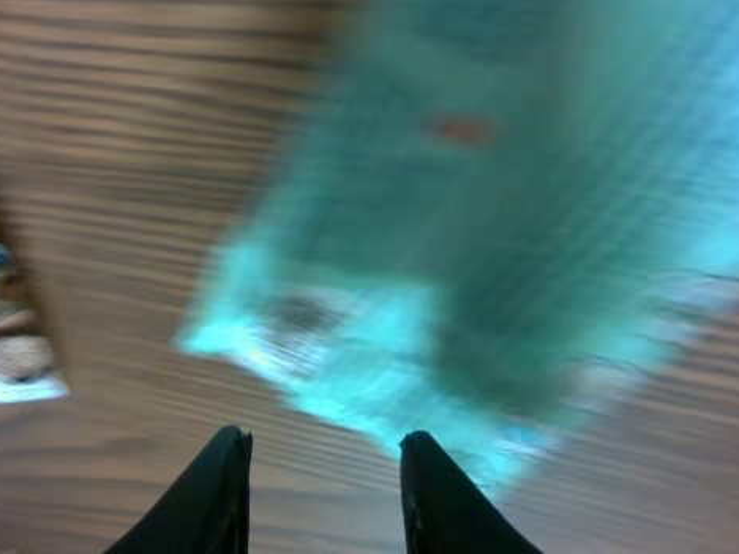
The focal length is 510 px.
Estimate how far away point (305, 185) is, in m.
0.116
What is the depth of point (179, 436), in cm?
16.3
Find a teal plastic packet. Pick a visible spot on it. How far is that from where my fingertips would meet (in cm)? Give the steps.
Where the fingertips would meet: at (338, 455), depth ~ 9.5 cm
Teal plastic packet: at (562, 168), depth ~ 9.9 cm
Ahead = object depth - fingertip depth = 9.9 - 9.5 = 0.4 cm
Right of the fingertips ~ 4.3 cm
Down from the fingertips ~ -5.4 cm
Total distance = sqrt(ahead**2 + right**2 + down**2) = sqrt(0.4**2 + 4.3**2 + (-5.4)**2) = 6.9 cm
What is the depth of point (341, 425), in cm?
14.3
